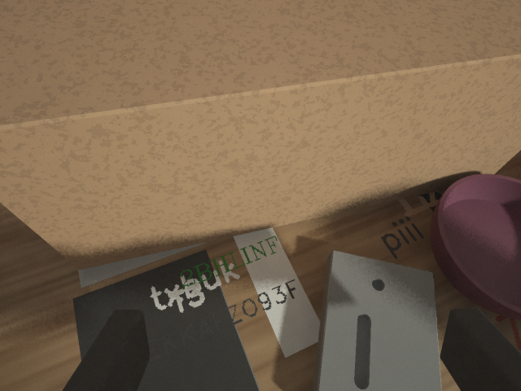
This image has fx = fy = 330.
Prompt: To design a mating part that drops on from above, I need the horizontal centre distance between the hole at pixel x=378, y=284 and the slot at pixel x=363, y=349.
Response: 2.9 cm

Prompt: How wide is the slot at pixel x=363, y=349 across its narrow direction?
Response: 0.6 cm

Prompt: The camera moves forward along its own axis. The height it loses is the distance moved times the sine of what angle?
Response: 57°

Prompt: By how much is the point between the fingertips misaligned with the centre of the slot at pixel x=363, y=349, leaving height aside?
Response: 3.1 cm

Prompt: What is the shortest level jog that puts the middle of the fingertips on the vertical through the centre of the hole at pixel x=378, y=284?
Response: 4.9 cm

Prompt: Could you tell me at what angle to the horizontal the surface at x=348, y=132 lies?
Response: 90°

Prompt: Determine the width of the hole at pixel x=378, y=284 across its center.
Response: 0.6 cm

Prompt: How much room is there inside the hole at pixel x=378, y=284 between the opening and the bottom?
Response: 0.3 cm

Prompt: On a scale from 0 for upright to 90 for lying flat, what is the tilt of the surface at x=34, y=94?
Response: 90°

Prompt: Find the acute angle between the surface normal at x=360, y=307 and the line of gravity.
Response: 0°

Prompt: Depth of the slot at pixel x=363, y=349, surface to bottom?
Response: 0.4 cm

